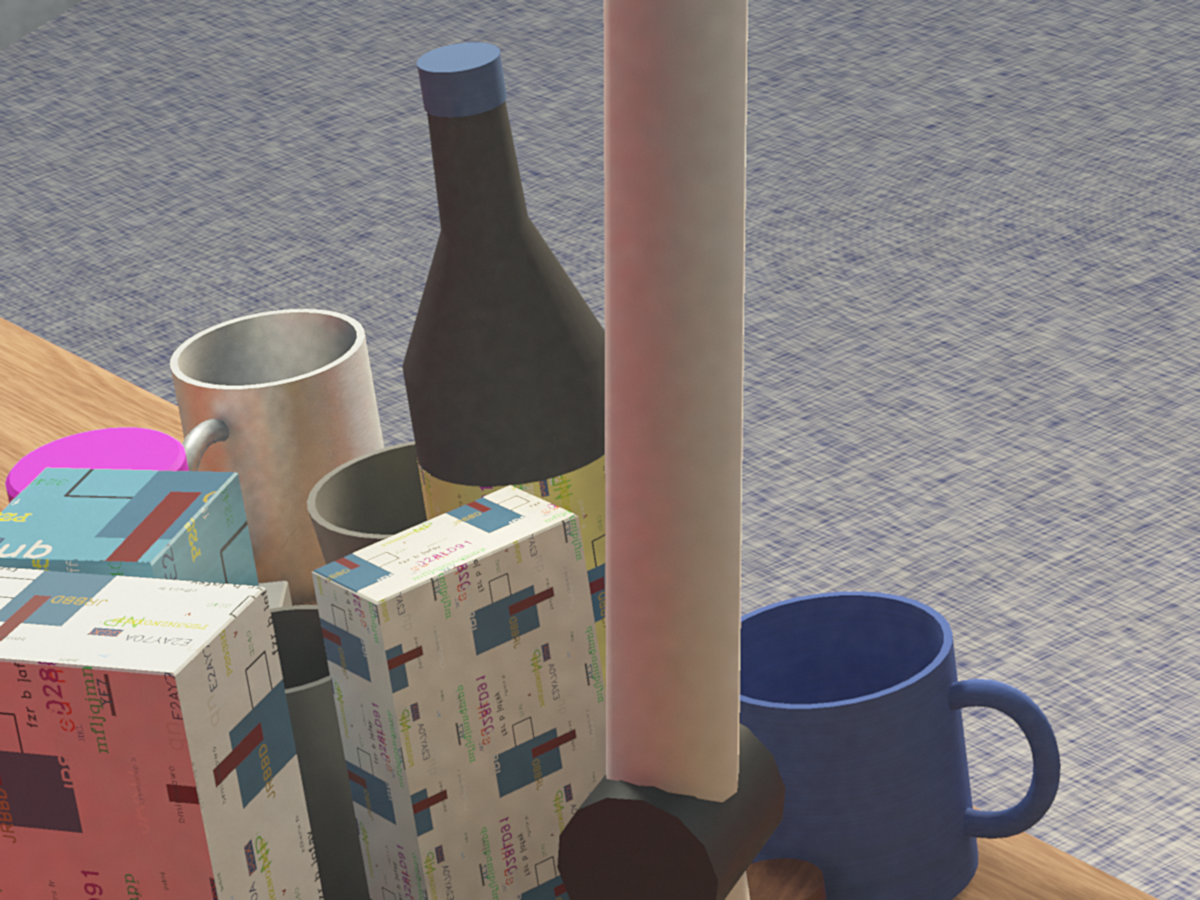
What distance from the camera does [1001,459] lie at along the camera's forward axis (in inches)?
159.06

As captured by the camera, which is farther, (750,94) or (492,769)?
(750,94)

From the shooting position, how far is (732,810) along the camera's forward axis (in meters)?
1.458

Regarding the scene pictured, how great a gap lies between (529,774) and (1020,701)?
0.175m

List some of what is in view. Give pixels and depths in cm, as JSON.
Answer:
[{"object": "mug", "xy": [278, 422], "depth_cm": 192.4}]

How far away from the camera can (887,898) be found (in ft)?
5.383

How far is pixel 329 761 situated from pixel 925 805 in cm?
21.4

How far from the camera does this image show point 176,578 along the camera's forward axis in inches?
59.94

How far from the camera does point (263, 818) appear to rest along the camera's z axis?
1.470 m

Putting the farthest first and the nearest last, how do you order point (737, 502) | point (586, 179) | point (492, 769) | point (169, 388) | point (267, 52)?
point (267, 52)
point (586, 179)
point (169, 388)
point (492, 769)
point (737, 502)

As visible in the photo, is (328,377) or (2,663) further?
(328,377)

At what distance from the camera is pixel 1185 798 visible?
3.447 metres

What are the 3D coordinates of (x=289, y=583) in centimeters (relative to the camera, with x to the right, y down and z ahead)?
(-13.1, 5.6, 195.4)

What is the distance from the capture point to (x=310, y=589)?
76.99 inches

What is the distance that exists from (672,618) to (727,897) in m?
0.106

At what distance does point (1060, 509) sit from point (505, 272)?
7.607 ft

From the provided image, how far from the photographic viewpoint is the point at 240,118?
5138 millimetres

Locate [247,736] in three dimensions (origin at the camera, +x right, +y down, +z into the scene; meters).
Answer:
(-0.111, 0.090, 1.457)
